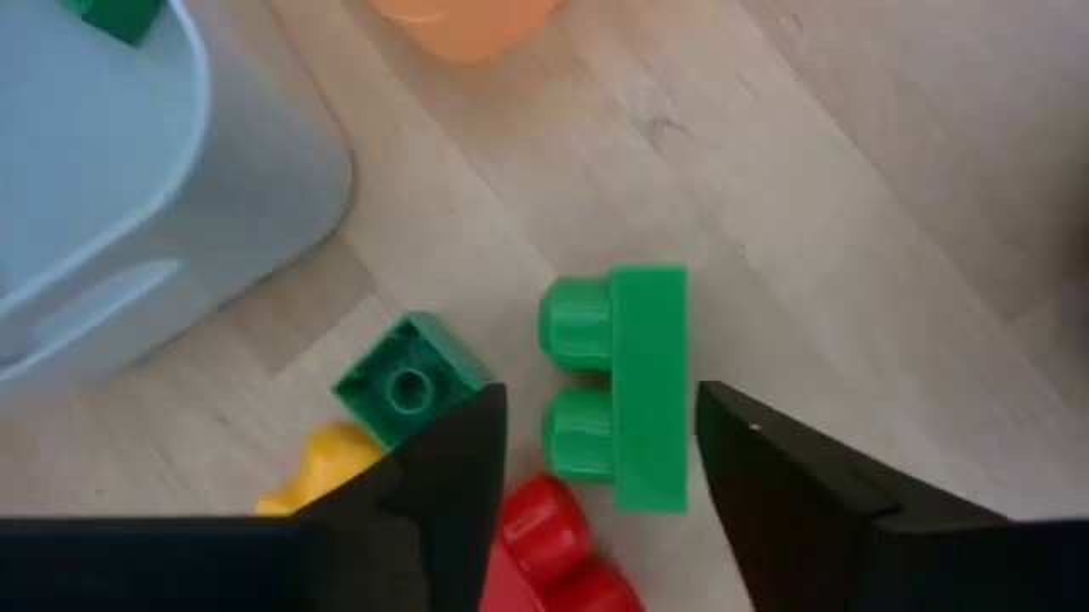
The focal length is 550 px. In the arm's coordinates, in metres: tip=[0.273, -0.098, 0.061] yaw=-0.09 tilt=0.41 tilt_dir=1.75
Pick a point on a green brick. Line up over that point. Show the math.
Green brick: at (621, 408)
Going straight down, the gripper lands at: (602, 384)
Error right in the picture: about 0.004 m
Error up in the picture: about -0.005 m
Picture right, in the arm's axes = (cos(yaw), sin(yaw)) = (cos(-0.09), sin(-0.09)) = (0.996, -0.090)
Picture up, in the arm's axes = (-sin(yaw), cos(yaw)) = (0.090, 0.996)
Move = error right * picture right + error up * picture up = 0.004 * (0.996, -0.090) + (-0.005) * (0.090, 0.996) = (0.004, -0.005) m
Target = tip + move = (0.273, -0.098) + (0.004, -0.005) = (0.277, -0.103) m
Distance to move = sqrt(0.004^2 + (-0.005)^2) = 0.006 m
Already lined up (within 0.02 m)? 0.006 < 0.02, so yes
